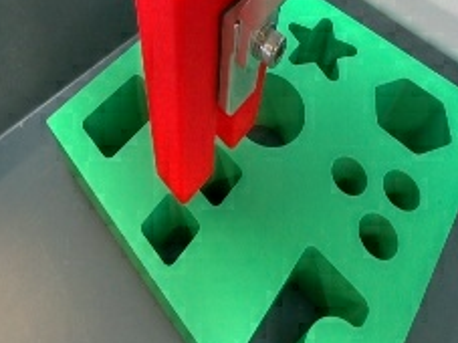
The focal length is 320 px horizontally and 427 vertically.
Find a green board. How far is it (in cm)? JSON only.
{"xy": [341, 198], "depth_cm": 19.3}
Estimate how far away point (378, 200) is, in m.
0.192
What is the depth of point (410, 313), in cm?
16.3
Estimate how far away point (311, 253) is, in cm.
18.4
